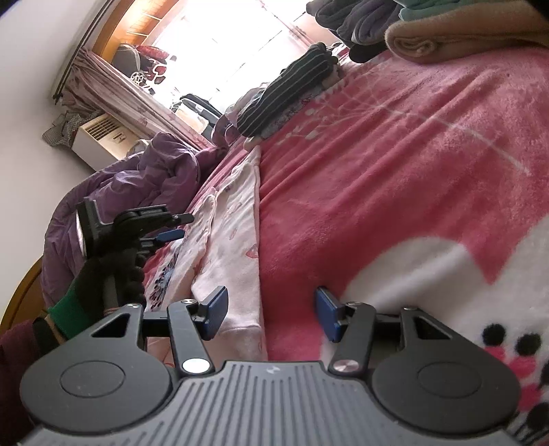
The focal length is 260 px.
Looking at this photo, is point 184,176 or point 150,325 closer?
point 150,325

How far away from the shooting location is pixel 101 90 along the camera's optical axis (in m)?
1.696

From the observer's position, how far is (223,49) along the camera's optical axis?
272.7 centimetres

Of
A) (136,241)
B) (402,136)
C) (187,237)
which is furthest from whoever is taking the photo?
(187,237)

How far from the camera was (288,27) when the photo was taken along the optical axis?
2.477 m

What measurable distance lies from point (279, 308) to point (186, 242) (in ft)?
0.934

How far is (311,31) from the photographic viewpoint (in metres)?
2.528

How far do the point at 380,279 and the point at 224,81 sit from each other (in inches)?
140.32

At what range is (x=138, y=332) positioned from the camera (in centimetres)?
6.6

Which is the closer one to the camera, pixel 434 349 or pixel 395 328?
pixel 434 349

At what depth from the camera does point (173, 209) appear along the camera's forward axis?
742 millimetres

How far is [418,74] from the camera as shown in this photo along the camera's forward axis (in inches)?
6.93

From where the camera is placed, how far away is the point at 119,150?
177.6 centimetres

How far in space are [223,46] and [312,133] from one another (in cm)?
345.6

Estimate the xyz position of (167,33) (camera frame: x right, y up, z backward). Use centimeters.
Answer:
(-144.6, 270.6, -247.3)

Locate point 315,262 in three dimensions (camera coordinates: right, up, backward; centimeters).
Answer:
(2.5, -1.9, -14.8)

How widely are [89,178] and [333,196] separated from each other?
1.099 m

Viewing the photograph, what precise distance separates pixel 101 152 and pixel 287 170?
2116mm

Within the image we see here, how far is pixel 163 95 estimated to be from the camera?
257.8 cm

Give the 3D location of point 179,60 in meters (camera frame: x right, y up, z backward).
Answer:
(-1.267, 2.304, -2.714)

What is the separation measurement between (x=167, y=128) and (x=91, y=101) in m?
0.905

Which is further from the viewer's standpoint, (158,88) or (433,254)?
(158,88)

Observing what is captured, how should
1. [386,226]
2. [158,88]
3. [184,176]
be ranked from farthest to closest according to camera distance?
1. [158,88]
2. [184,176]
3. [386,226]
